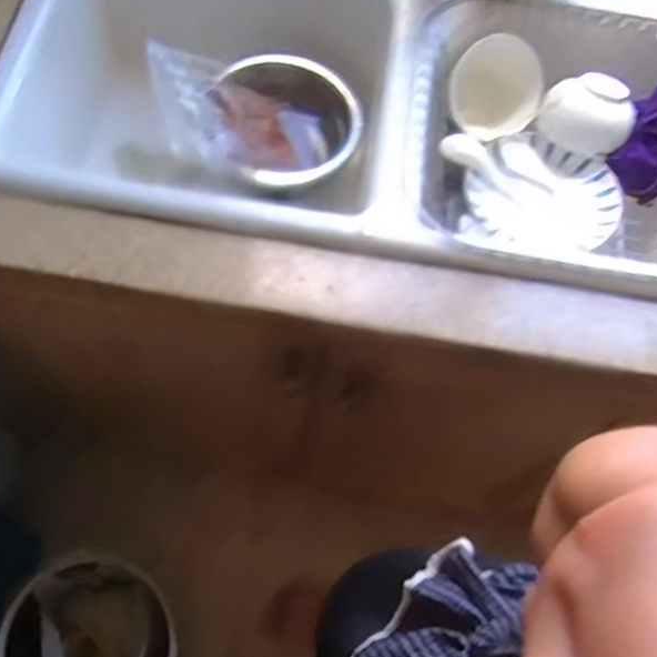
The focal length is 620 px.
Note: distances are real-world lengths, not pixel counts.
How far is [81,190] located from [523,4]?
1.850ft

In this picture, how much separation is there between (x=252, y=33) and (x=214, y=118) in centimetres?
18.5

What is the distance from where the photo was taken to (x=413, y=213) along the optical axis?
2.184 ft

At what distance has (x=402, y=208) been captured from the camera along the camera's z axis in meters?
0.665

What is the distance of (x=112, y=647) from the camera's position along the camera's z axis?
0.998 m

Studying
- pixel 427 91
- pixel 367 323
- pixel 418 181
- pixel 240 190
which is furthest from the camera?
pixel 240 190

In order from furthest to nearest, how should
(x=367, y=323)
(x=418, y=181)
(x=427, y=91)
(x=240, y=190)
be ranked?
(x=240, y=190) → (x=427, y=91) → (x=418, y=181) → (x=367, y=323)

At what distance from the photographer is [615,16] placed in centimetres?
82.5

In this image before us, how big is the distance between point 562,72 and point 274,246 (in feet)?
1.512

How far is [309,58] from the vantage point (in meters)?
0.917

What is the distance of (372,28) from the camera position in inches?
34.79

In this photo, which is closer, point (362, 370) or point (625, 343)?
point (625, 343)

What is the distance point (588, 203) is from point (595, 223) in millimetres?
25

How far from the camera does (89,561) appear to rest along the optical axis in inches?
38.52

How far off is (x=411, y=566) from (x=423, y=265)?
0.299 metres

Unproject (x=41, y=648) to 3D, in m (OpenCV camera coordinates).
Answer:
(-0.466, 0.519, 0.919)

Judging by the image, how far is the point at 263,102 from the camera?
2.975 ft

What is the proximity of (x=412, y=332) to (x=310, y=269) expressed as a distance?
119 millimetres

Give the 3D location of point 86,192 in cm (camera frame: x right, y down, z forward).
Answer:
(-25.0, -13.6, 63.5)

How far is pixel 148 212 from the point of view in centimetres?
64.6

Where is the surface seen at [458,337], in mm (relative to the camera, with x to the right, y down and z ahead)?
(122, 13, 617)

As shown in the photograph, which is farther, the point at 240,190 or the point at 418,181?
the point at 240,190

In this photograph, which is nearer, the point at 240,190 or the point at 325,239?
the point at 325,239
